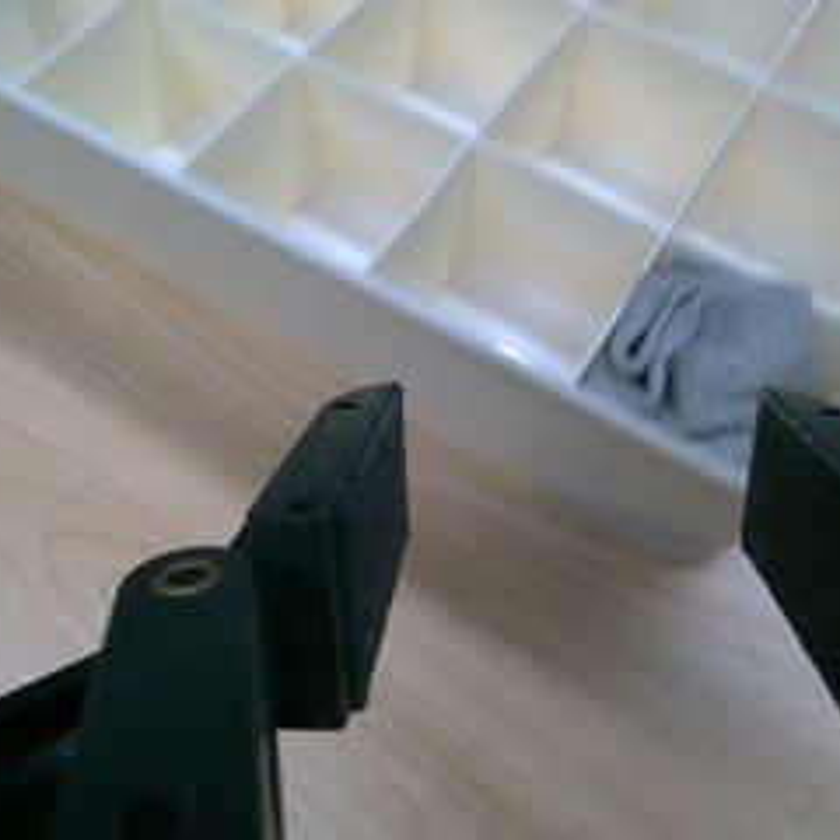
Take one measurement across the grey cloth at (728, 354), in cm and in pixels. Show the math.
Actual size: about 4.9 cm
Edge pixels: (628, 302), (799, 391)
Apparent size = sqrt((799 - 628)^2 + (391 - 302)^2) = 193 px
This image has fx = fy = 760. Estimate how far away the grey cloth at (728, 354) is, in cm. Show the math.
Depth = focal length * actual size / apparent size = 760 * 4.9 / 193 = 19.3 cm
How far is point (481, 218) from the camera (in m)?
0.23
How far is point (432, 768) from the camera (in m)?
0.18
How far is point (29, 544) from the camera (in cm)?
20.0
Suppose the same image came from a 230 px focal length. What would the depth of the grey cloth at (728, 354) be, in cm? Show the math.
Depth = focal length * actual size / apparent size = 230 * 4.9 / 193 = 5.8 cm
